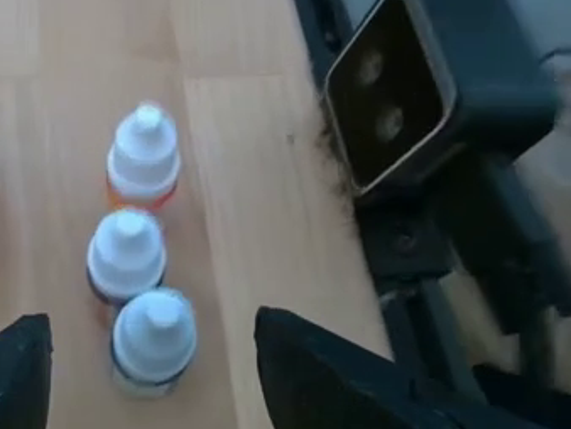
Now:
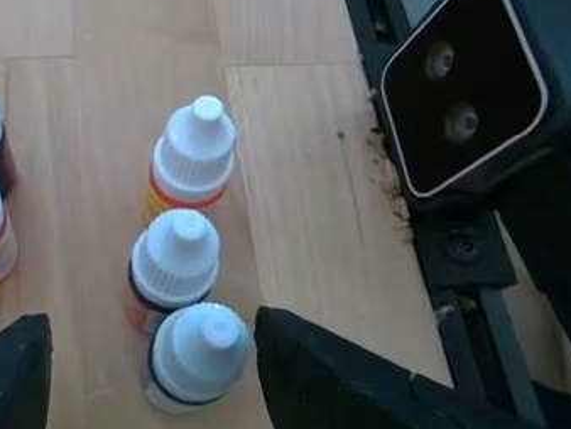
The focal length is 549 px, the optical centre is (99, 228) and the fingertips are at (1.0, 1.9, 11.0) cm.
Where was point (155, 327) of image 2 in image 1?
[114, 317]
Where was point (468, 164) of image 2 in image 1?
[395, 160]
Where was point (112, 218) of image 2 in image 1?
[76, 220]
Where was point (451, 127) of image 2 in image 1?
[382, 127]
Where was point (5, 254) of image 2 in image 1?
out of view
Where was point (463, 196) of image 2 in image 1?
[399, 191]
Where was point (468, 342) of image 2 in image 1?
[411, 327]
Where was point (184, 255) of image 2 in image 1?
[130, 250]
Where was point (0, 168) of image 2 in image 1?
out of view
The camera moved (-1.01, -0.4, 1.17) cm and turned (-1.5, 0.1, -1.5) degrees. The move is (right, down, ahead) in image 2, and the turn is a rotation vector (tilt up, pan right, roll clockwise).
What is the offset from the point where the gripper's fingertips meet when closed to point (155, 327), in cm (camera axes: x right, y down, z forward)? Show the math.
Match in image 1: (114, 317)
Lens distortion: small
With the camera's turn undone = (114, 317) rotated by (1.5, -0.1, 1.5) degrees = (111, 303)
Shift in x = 111 - 155 = -44 px
Pixels from centre = 111 - 99 = 12 px
Depth = (focal length · move right - pixels from centre · move ahead) / shift = (549 · (-1.01) - 12 · 1.17) / (-44) = (-554.49 - 14.04) / (-44) = -568.53 / (-44) = 12.9 cm
Right of the camera = (x - centre x) · depth / focal length = (155 - 99) · 12.9 / 549 = 1.3 cm
Down from the camera = (y - centre y) · depth / focal length = (327 - 228) · 12.9 / 549 = 2.3 cm
From the fingertips = (right, down, depth) - fingertips = (1.3, 2.3, 12.9) - (1.0, 1.9, 11.0) = (0.3, 0.4, 1.9) cm
If I closed now, would that point be between the fingertips? no
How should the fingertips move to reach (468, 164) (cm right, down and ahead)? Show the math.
Match in image 1: (395, 160)
Lens distortion: small
With the camera's turn undone = (395, 160) rotated by (1.5, -0.1, 1.5) degrees = (397, 153)
Shift in x = 397 - 468 = -71 px
Pixels from centre = 397 - 99 = 298 px
Depth = (focal length · move right - pixels from centre · move ahead) / shift = (549 · (-1.01) - 298 · 1.17) / (-71) = (-554.49 - 348.66) / (-71) = -903.15 / (-71) = 12.7 cm
Right of the camera ≈ 8.7 cm
Down from the camera ≈ -1.5 cm
From the fingertips = (right, down, depth) - fingertips = (8.7, -1.5, 12.7) - (1.0, 1.9, 11.0) = (7.7, -3.4, 1.7) cm
If I closed now, would that point be between the fingertips? no
